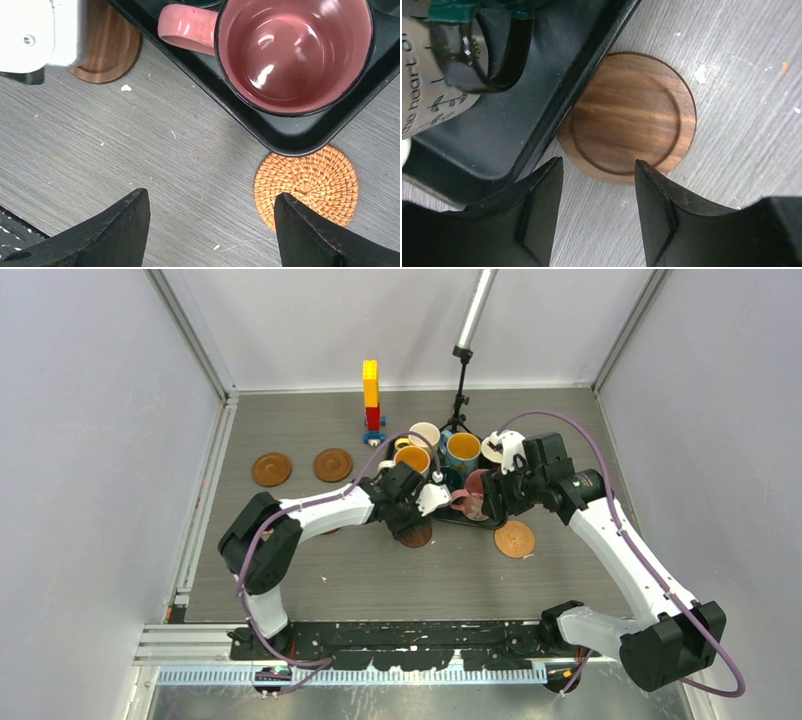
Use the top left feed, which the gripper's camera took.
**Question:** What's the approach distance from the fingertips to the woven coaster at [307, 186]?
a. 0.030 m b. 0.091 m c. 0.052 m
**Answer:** b

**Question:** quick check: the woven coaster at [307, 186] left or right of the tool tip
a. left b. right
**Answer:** b

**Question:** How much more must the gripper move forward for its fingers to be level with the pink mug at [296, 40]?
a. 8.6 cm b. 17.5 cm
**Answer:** b

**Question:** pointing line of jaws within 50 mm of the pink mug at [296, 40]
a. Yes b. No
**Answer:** b

